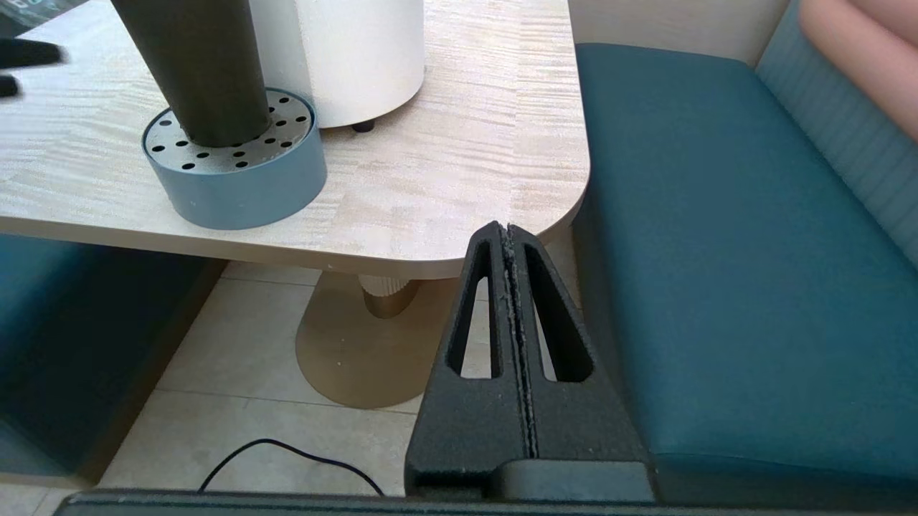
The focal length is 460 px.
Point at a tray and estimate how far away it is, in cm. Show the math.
Position in the image: (237, 182)
Edges: (158, 178), (322, 146)
Apparent span = √((322 − 158)² + (178 − 146)²) = 167 px
Actual span ≈ 11.3 cm
Depth = focal length × actual span ÷ apparent span = 460 × 11.3 ÷ 167 = 31.1 cm
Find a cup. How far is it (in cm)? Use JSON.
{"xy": [194, 65], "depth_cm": 27.7}
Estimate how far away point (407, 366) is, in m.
1.060
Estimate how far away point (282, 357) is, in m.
1.073
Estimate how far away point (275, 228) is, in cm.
33.8
